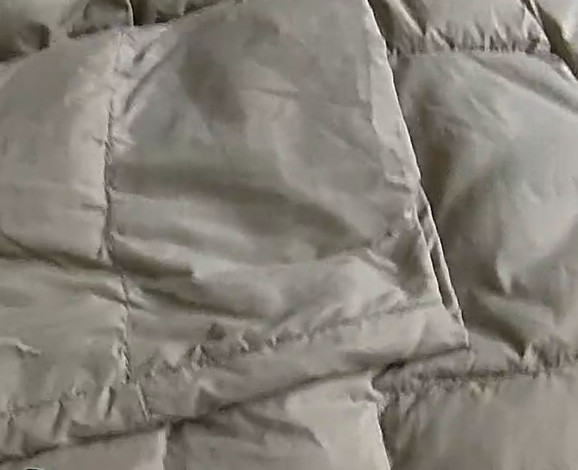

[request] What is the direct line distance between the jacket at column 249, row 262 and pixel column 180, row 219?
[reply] 1.0 inches
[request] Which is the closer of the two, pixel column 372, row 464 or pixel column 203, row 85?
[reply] pixel column 372, row 464
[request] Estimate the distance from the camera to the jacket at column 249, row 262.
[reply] 6.1 inches
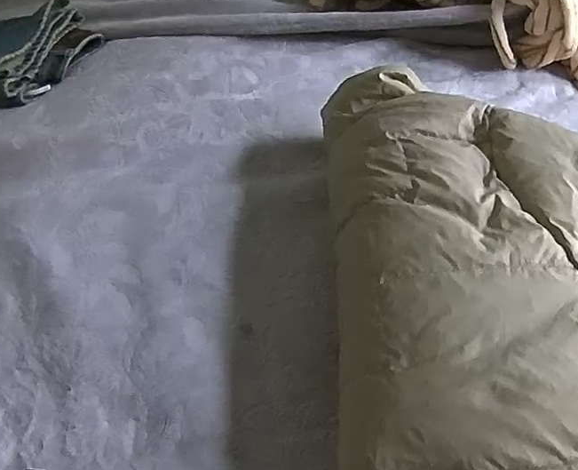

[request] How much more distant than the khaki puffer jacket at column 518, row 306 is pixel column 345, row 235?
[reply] 3.4 inches
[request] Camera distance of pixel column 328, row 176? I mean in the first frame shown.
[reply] 6.5 inches
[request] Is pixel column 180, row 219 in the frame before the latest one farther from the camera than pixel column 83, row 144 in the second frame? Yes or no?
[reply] no
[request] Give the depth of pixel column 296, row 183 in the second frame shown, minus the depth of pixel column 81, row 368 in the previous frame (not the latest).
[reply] 15.1 inches
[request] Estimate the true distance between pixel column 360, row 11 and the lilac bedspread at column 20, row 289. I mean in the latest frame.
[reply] 21.8 inches
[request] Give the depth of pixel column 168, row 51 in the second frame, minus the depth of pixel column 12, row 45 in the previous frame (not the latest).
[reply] 20.1 inches
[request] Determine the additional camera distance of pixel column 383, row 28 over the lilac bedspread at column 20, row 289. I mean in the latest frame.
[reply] 11.4 inches
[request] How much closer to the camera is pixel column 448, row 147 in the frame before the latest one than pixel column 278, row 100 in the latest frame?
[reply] 17.3 inches
